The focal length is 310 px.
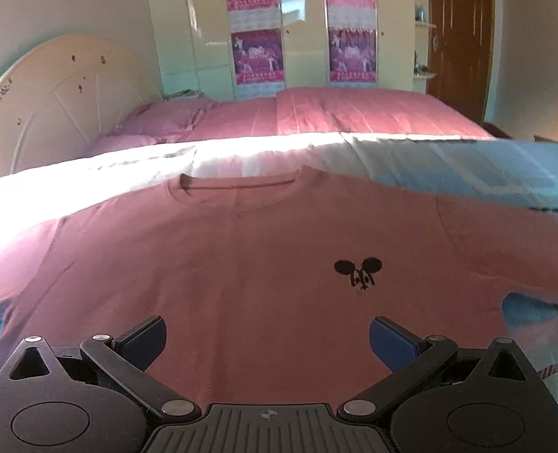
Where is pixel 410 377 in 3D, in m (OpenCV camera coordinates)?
(0.036, 0.040, 0.071)

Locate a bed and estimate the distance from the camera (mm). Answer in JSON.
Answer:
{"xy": [455, 173], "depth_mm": 422}

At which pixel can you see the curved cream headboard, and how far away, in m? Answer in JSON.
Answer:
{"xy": [46, 111], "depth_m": 0.926}

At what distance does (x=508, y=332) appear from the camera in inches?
8.19

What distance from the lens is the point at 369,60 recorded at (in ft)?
7.40

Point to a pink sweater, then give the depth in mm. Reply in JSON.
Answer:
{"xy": [228, 256], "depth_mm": 307}

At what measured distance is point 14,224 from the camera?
385 mm

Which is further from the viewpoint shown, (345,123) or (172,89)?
(172,89)

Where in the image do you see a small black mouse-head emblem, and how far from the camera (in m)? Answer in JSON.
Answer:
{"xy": [358, 275], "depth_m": 0.277}

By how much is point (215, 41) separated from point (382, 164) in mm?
2266

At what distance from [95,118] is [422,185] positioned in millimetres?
1516

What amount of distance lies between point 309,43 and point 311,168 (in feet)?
7.30

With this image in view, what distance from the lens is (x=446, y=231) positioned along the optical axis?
32.0 centimetres

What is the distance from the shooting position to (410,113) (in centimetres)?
134.6

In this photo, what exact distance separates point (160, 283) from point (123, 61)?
1.84 metres

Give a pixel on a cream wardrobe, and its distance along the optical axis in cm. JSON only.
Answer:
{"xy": [203, 29], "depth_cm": 204.3}

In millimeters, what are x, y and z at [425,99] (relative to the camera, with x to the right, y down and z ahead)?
(897, -790, 1634)

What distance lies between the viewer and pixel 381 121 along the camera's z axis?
1.24 m

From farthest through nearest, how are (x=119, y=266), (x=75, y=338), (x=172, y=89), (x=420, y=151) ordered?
(x=172, y=89) > (x=420, y=151) > (x=119, y=266) > (x=75, y=338)

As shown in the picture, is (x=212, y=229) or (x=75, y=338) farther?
(x=212, y=229)

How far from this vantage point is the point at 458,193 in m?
0.38

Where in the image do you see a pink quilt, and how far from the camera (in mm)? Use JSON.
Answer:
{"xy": [352, 113], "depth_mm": 1334}

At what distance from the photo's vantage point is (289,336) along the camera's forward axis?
0.757 ft
